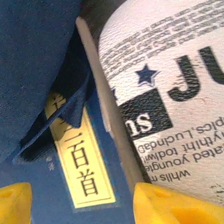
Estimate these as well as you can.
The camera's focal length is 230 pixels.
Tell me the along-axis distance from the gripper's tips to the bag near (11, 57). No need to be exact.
Around 2 centimeters forward.
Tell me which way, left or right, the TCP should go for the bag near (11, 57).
Confirmed: left.
